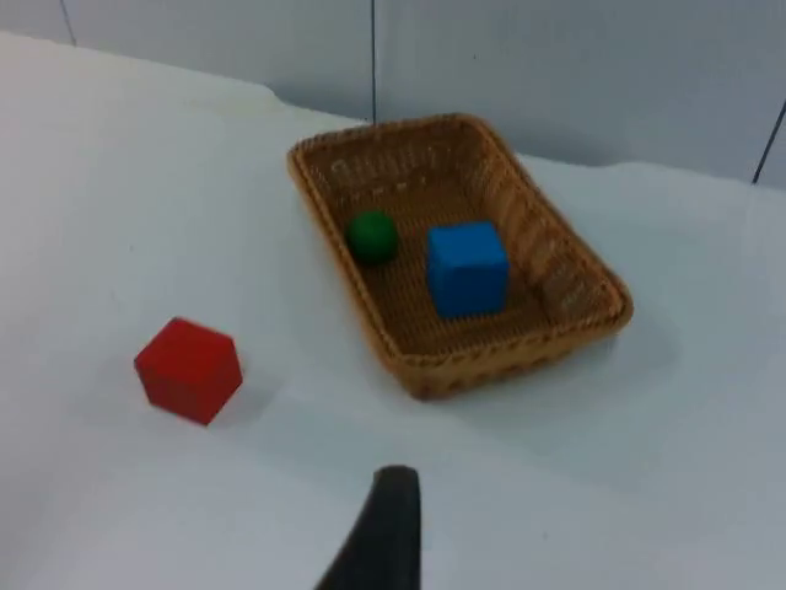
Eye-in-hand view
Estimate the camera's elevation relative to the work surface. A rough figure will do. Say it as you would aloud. seventeen inches
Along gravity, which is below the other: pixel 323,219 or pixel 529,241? pixel 529,241
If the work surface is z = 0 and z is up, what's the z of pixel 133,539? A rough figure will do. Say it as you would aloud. zero inches
